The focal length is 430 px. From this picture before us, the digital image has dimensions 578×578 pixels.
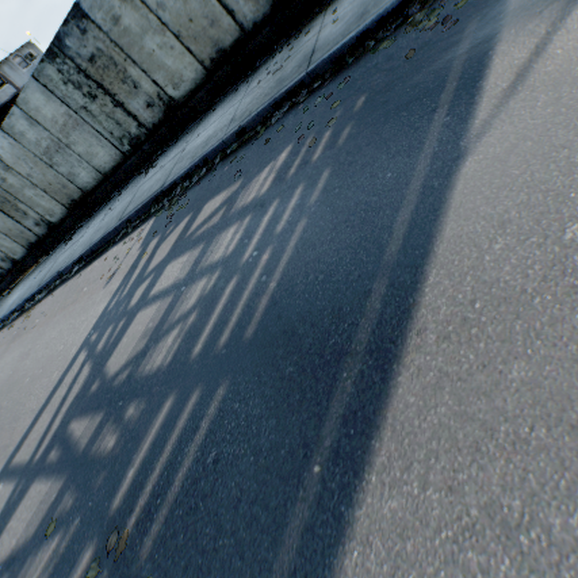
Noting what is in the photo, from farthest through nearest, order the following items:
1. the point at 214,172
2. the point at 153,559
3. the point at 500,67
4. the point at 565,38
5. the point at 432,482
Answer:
the point at 214,172
the point at 500,67
the point at 565,38
the point at 153,559
the point at 432,482

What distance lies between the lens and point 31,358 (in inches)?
321

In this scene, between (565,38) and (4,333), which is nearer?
(565,38)

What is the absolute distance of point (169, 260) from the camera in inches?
230

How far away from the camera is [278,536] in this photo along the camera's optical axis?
219 centimetres

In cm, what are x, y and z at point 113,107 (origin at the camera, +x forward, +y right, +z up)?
(1030, -444, 457)

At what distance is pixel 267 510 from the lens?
2317mm

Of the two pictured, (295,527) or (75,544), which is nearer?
(295,527)

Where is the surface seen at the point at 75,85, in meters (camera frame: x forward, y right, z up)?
(9.98, -5.28, 5.01)

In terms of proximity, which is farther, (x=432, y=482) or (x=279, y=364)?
(x=279, y=364)

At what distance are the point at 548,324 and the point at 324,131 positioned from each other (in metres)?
3.52

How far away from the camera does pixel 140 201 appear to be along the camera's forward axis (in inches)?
354

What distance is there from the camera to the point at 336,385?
8.22 ft

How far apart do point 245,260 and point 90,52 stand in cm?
828

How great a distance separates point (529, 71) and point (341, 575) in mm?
3191

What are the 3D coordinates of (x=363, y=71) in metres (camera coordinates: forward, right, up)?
(5.08, 0.86, 2.59)

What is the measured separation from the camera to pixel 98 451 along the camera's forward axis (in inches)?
157

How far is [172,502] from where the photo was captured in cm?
285

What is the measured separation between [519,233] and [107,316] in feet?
18.5

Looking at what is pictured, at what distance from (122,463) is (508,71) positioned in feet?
13.8

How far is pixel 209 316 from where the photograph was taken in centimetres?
406

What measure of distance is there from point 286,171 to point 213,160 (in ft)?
9.89

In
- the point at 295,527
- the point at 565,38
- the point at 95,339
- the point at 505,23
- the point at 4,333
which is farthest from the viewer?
the point at 4,333
